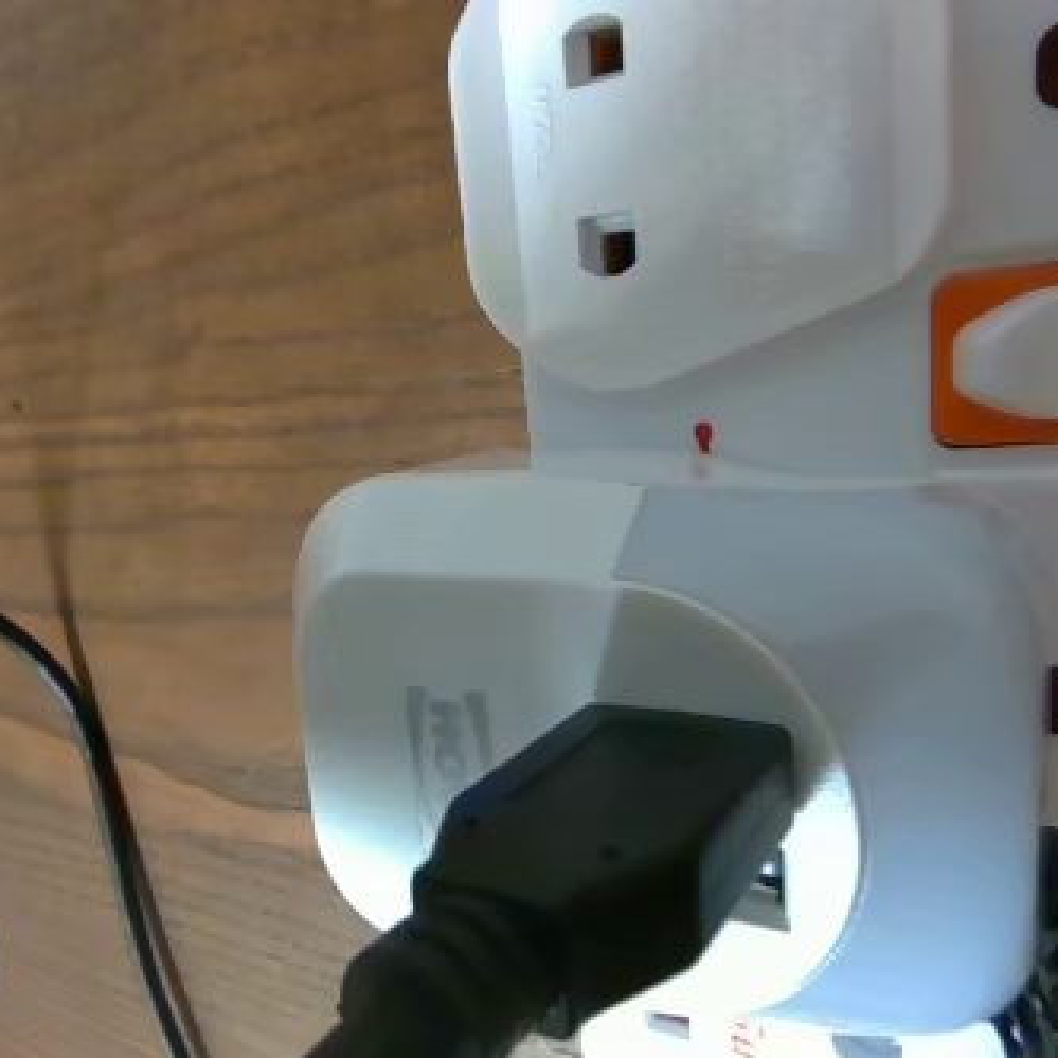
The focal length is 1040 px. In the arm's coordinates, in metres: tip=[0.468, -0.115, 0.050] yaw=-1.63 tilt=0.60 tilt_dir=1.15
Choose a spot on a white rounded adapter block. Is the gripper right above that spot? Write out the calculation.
White rounded adapter block: pixel (519, 598)
Spot straight below the gripper: (673, 730)
Offset right in the image ≈ 0.007 m, ignoring height (the point only appears left of the landing spot because of the viewpoint)
Offset up in the image ≈ 0.033 m
Image right, in the arm's axes = (cos(yaw), sin(yaw)) = (cos(-1.63), sin(-1.63)) = (-0.059, -0.998)
Image up, in the arm's axes = (-sin(yaw), cos(yaw)) = (0.998, -0.059)
Move = offset right × image right + offset up × image up = 0.007 × (-0.059, -0.998) + 0.033 × (0.998, -0.059) = (0.033, -0.009) m
Goal = tip + move = (0.468, -0.115) + (0.033, -0.009) = (0.501, -0.124) m
Length of the move = √(0.033² + (-0.009)²) = 0.034 m
Lined up (within 0.02 m)? 0.034 ≥ 0.02, so no
